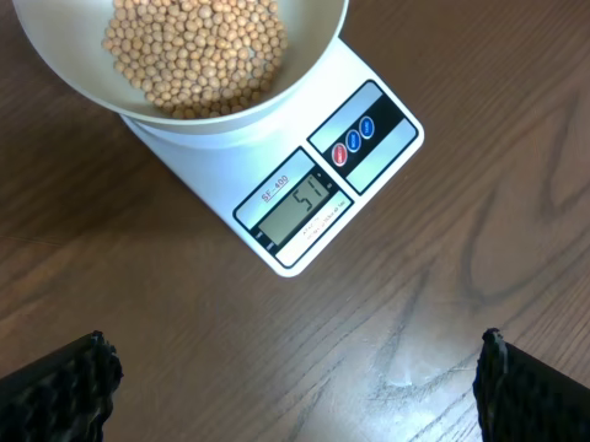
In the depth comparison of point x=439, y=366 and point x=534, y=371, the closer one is point x=534, y=371.
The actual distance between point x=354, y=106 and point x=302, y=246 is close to 4 in.
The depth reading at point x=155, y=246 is 11 in.
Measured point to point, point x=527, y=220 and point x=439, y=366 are 5 in apart.
